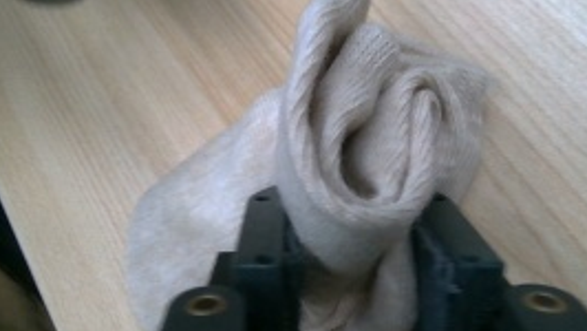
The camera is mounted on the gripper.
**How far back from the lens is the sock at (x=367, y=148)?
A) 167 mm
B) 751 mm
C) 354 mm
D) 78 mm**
D)

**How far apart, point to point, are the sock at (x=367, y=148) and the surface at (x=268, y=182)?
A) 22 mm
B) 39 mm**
A)

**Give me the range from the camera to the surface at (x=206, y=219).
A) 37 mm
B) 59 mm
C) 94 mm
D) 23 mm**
C)

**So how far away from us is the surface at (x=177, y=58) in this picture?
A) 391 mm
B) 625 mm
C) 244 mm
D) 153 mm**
D)

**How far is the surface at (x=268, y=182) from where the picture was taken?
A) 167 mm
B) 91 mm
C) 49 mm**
B)

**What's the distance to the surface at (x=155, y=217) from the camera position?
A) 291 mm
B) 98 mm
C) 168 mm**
B)

